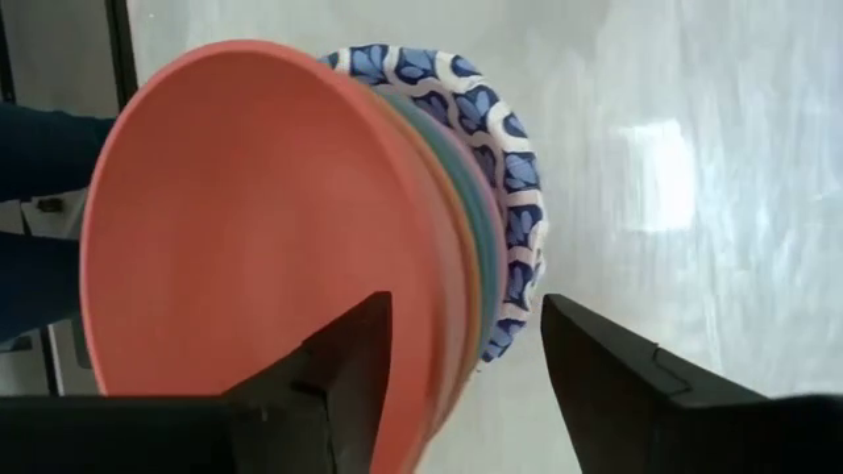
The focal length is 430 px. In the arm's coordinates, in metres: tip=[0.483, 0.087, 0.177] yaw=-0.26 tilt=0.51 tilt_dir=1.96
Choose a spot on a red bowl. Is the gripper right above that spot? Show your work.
Red bowl: pixel (250, 225)
Where the gripper would land: (503, 289)
Offset right in the image ≈ -0.116 m
Offset up in the image ≈ 0.028 m
Image right, in the arm's axes = (cos(yaw), sin(yaw)) = (cos(-0.26), sin(-0.26)) = (0.966, -0.257)
Image up, in the arm's axes = (-sin(yaw), cos(yaw)) = (0.257, 0.966)
Move = offset right * image right + offset up * image up = -0.116 * (0.966, -0.257) + 0.028 * (0.257, 0.966) = (-0.105, 0.057) m
Goal = tip + move = (0.483, 0.087) + (-0.105, 0.057) = (0.378, 0.144) m
Distance to move = sqrt((-0.105)^2 + 0.057^2) = 0.119 m
Lined up (within 0.02 m)? 0.119 >= 0.02, so no
